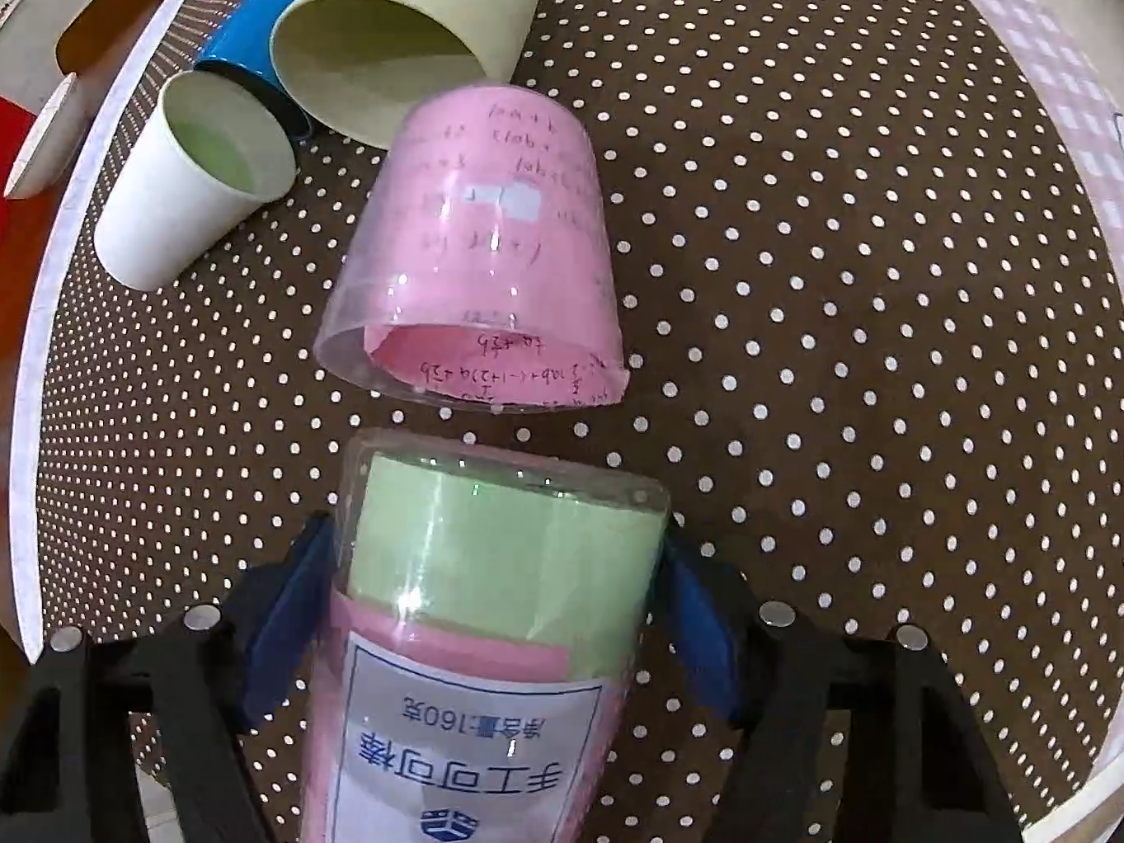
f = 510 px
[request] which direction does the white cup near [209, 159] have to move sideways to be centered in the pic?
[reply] right
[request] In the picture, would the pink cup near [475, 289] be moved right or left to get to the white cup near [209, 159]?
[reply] left
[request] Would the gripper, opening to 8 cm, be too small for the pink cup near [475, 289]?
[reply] no
